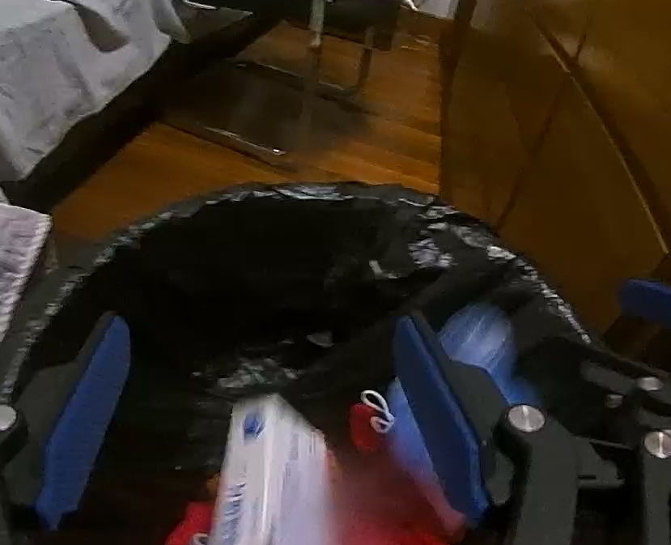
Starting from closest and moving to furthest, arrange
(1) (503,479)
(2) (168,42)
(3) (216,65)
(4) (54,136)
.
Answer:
(1) (503,479) < (4) (54,136) < (2) (168,42) < (3) (216,65)

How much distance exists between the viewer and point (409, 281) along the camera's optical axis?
31.6cm

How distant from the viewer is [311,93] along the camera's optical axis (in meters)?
1.10

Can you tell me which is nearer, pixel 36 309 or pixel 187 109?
pixel 36 309

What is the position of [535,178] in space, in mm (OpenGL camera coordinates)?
(274, 118, -630)

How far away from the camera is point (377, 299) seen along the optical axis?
1.086 feet

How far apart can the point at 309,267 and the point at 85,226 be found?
2.594 feet

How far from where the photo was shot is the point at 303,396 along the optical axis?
0.35 metres

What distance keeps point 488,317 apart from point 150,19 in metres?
1.10

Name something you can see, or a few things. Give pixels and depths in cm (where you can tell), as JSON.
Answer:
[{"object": "white-and-blue tissue pack", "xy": [272, 495]}, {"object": "blue plastic bag", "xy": [474, 333], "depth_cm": 29.6}, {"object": "black liner", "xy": [260, 227], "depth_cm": 31.2}]

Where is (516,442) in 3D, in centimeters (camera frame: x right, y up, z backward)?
(3.2, -3.0, -8.1)

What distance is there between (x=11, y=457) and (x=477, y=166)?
3.293 ft

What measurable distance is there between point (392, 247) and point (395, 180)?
3.487 feet

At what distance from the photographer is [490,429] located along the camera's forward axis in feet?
0.29

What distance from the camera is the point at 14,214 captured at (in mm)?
357

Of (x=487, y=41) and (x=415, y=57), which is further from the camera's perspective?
(x=415, y=57)

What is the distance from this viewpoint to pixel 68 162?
0.93m

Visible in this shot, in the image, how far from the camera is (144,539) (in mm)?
239
